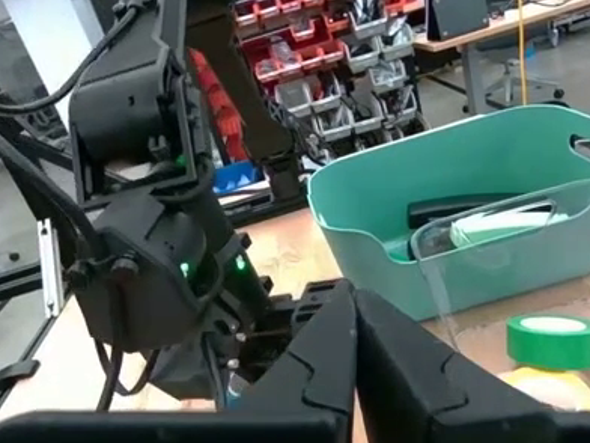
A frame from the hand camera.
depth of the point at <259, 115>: 64.8 cm
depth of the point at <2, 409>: 52.6 cm
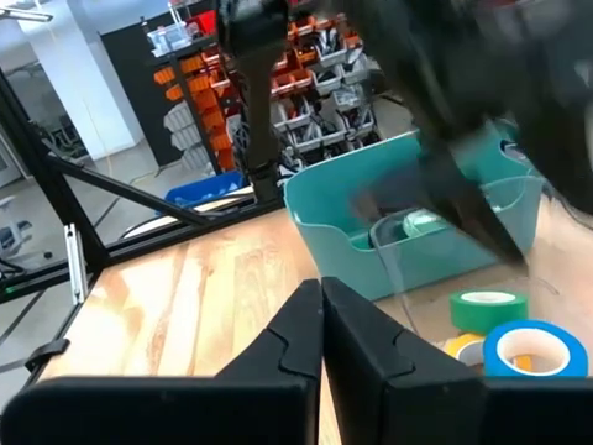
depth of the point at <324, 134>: 240.1 cm
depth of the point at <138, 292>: 64.6 cm
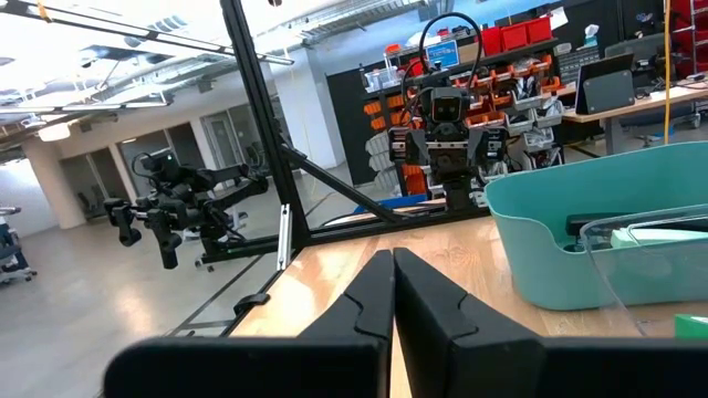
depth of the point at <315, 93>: 483.9 cm
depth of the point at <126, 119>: 483.1 cm
